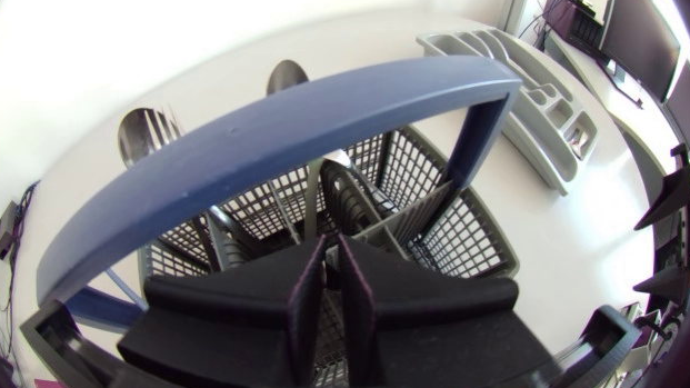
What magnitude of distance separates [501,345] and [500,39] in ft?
2.165

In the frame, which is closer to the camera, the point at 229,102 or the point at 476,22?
the point at 229,102

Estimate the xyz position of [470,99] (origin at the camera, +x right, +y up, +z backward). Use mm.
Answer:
(37, 27, -64)

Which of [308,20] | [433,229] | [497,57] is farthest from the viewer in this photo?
[308,20]

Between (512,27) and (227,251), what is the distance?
930 millimetres

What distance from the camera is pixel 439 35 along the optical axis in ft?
1.239

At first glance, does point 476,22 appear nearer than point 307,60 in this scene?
No

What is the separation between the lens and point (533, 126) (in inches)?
12.69

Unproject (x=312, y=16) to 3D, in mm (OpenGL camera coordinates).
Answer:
(-75, 443, -513)

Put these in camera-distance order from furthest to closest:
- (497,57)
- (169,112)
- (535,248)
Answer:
1. (497,57)
2. (169,112)
3. (535,248)

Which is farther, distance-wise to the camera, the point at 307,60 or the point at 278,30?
the point at 278,30

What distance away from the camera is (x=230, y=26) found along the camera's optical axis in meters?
0.428

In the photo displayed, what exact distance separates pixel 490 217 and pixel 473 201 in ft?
0.052

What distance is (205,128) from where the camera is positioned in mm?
44

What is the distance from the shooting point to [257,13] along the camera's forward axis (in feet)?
1.438

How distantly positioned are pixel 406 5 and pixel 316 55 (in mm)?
432

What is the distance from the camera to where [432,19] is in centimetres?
54.8

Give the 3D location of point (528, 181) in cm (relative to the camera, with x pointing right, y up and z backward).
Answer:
(26.2, 1.2, -29.0)

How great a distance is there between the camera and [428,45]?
1.169ft

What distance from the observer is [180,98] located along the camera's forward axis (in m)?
0.389

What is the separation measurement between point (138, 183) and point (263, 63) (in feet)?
1.565

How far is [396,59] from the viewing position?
1.401 ft

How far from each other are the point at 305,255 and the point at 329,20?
25.46 inches
